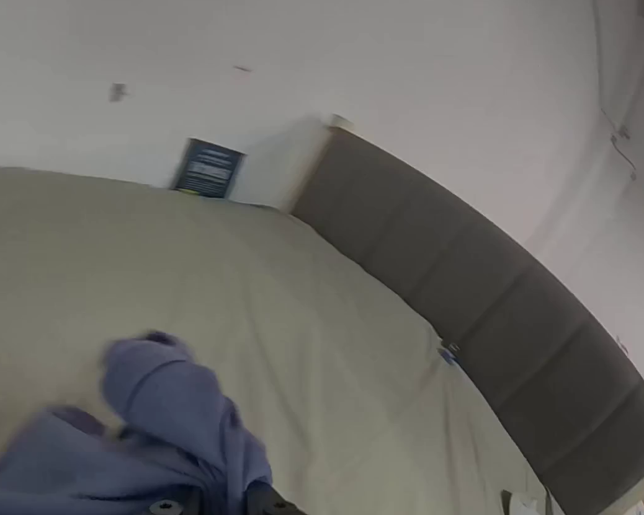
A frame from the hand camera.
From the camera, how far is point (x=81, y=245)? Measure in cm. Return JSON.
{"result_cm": 38.8}
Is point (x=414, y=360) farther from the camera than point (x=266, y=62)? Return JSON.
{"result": false}
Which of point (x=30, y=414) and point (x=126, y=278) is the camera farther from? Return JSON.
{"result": "point (x=126, y=278)"}
